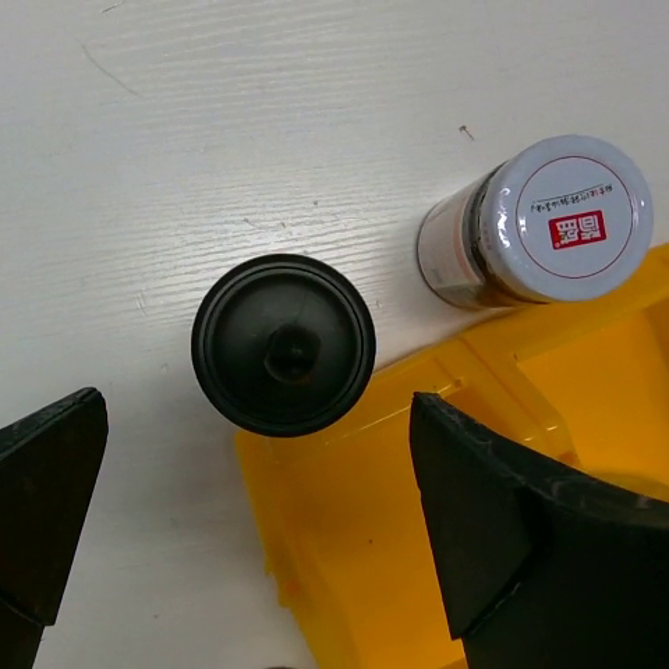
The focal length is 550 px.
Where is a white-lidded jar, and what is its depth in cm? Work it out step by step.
Position in the image: (556, 226)
Opposite edges: (529, 148), (540, 301)
Span in pixels = sqrt((540 - 529)^2 + (301 - 148)^2) = 153 px
True span ≈ 5.5 cm
Distance from the camera = focal length * true span / span in pixels = 550 * 5.5 / 153 = 19.8 cm
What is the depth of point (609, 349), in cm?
29.5
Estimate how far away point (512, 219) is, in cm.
19.7
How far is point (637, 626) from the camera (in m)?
0.059
